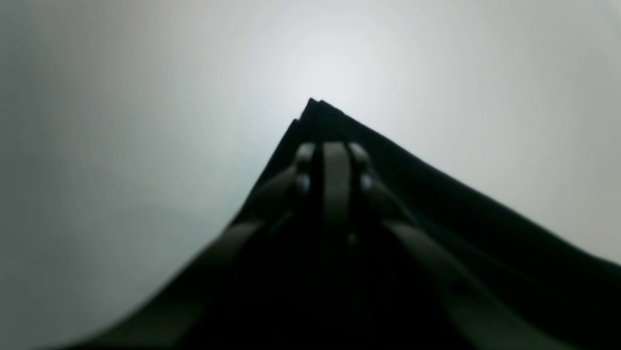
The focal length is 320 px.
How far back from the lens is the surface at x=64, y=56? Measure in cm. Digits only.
19.1
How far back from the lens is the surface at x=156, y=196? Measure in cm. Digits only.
19.6
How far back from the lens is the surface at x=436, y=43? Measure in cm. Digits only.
23.3
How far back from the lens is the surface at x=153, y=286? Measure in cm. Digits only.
19.0
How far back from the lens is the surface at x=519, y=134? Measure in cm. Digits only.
23.8
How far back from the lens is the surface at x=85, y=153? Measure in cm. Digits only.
19.1
